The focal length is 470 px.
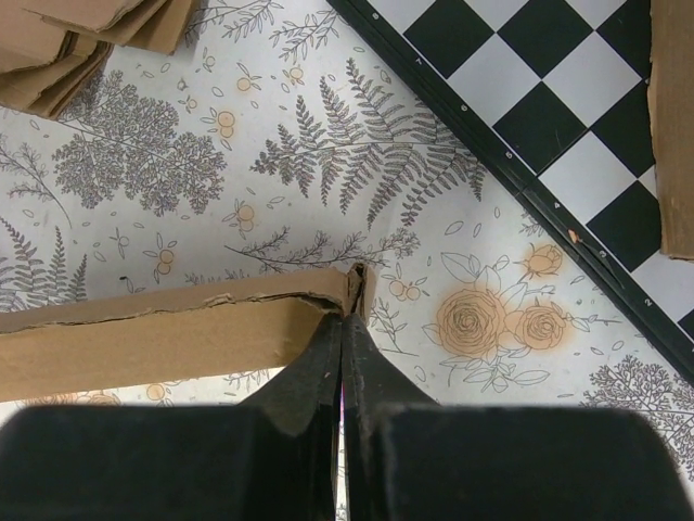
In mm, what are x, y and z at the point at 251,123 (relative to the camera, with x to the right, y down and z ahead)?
(-60, -85, 292)

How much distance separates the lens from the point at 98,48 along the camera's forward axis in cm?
29.3

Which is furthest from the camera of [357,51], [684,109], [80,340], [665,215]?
[357,51]

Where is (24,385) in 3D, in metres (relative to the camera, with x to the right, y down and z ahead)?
(-0.112, 0.044, 0.160)

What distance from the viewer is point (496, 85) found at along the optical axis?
253mm

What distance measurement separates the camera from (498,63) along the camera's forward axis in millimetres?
252

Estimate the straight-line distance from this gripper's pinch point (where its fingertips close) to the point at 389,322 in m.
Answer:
0.143

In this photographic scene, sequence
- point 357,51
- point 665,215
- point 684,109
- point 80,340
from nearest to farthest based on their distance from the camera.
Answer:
point 80,340 → point 684,109 → point 665,215 → point 357,51

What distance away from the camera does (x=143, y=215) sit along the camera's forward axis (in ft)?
1.000

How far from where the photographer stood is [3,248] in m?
0.320

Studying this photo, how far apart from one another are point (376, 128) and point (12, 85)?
0.207 meters

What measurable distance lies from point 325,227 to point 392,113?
7.9 cm

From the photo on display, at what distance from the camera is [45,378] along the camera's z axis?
0.159 metres

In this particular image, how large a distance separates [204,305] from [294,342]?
1.24 inches

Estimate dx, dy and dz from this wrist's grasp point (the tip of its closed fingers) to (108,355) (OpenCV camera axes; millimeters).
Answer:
(-78, 11, 5)

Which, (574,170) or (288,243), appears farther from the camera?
(288,243)

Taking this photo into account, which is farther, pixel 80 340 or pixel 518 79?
pixel 518 79

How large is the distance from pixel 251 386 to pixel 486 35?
0.819 ft

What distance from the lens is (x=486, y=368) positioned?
282 mm

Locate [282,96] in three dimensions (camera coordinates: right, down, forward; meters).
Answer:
(-0.040, -0.101, 0.289)

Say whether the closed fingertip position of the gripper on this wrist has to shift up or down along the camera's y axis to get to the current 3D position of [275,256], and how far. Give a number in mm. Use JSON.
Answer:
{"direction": "up", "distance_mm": 22}

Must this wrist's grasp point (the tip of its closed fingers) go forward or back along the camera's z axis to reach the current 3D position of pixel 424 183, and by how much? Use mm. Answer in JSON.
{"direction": "forward", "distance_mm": 131}

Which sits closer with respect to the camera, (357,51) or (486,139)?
(486,139)

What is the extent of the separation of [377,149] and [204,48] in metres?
0.127

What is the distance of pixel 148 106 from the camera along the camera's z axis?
300mm

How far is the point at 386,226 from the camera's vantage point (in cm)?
28.5

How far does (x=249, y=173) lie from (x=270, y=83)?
0.056m
